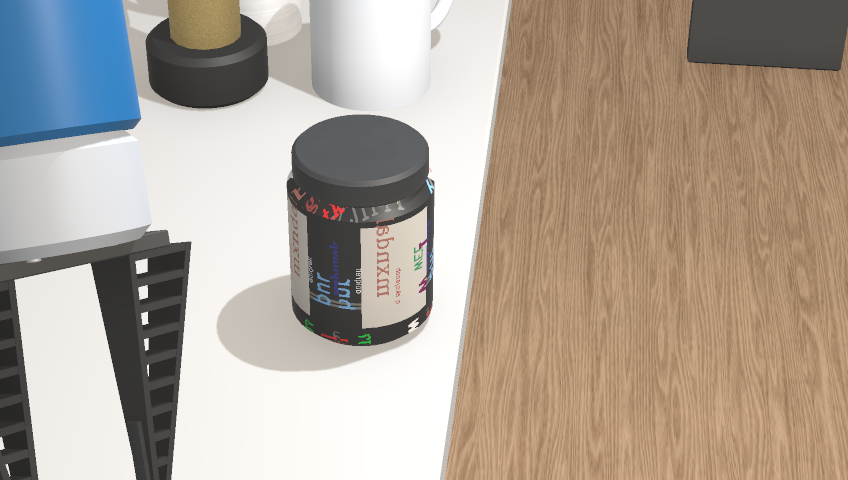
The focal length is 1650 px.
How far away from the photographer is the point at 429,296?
32.93 inches

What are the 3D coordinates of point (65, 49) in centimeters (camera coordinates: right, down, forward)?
(-11.4, -6.1, 52.5)

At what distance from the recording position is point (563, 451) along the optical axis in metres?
1.677

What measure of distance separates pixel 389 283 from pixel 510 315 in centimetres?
107.0

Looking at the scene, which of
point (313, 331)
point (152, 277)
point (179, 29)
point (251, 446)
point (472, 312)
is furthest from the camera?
point (472, 312)

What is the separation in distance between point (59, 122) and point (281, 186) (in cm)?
43.2

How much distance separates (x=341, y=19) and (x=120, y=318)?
449 millimetres

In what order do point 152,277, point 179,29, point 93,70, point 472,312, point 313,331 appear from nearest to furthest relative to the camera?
point 93,70, point 152,277, point 313,331, point 179,29, point 472,312

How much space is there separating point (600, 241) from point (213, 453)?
4.175 feet

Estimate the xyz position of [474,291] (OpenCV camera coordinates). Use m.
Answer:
(0.058, 0.060, 1.905)

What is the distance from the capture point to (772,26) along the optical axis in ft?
7.633

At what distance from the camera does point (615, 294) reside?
190.3cm

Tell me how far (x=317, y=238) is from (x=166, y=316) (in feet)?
0.662

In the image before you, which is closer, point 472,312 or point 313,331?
point 313,331

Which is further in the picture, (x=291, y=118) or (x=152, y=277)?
(x=291, y=118)

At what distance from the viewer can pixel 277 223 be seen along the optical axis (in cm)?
92.2

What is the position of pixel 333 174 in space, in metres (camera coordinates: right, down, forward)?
(-0.043, -0.031, 0.779)

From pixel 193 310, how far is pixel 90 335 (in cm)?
5.4

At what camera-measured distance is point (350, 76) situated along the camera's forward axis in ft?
3.335

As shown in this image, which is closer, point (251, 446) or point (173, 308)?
point (173, 308)

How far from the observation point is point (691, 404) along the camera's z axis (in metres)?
1.740

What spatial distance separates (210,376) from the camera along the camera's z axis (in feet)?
2.655

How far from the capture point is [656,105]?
2271mm
